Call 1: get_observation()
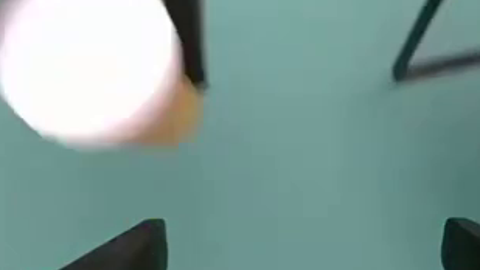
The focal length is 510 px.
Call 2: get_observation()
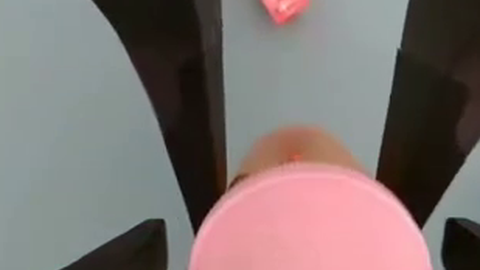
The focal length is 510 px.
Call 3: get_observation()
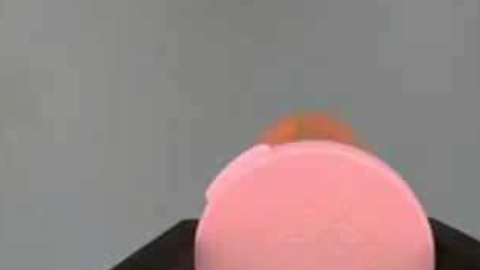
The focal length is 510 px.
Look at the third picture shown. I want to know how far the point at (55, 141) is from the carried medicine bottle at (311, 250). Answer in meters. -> about 0.300 m
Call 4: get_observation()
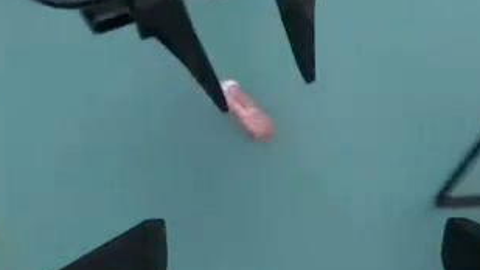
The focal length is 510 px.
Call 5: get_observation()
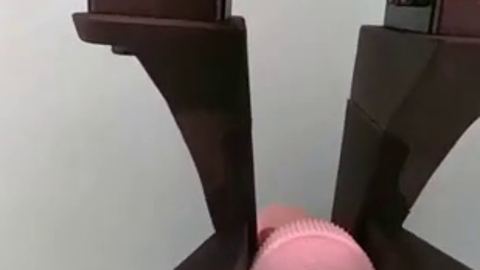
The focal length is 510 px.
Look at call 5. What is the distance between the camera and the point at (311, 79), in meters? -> about 0.195 m
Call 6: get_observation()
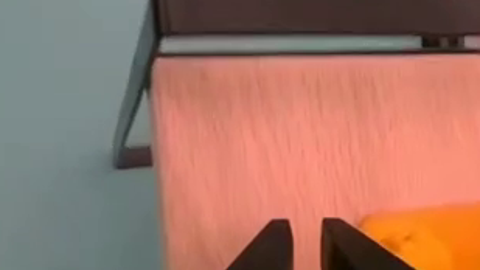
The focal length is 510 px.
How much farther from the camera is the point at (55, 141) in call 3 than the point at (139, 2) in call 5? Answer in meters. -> 0.270 m
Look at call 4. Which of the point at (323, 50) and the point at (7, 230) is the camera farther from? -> the point at (323, 50)
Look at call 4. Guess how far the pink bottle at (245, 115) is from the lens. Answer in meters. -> about 0.479 m
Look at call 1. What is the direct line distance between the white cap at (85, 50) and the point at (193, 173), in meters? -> about 0.210 m
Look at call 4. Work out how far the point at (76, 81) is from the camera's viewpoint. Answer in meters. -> about 0.512 m
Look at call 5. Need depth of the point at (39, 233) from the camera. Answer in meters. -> about 0.173 m
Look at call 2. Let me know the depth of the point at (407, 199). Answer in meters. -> about 0.107 m
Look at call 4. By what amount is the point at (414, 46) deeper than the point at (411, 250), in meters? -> about 0.121 m
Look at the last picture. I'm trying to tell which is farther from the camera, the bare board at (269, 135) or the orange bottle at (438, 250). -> the bare board
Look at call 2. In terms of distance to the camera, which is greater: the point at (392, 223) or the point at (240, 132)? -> the point at (240, 132)
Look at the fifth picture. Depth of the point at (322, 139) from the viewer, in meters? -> about 0.180 m
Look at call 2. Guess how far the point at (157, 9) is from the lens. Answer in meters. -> about 0.088 m
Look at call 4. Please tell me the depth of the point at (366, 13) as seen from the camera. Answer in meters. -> about 0.567 m
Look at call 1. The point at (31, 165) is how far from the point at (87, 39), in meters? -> about 0.234 m
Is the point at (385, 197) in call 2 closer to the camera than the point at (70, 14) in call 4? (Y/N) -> Y
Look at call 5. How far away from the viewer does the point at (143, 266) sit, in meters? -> about 0.162 m
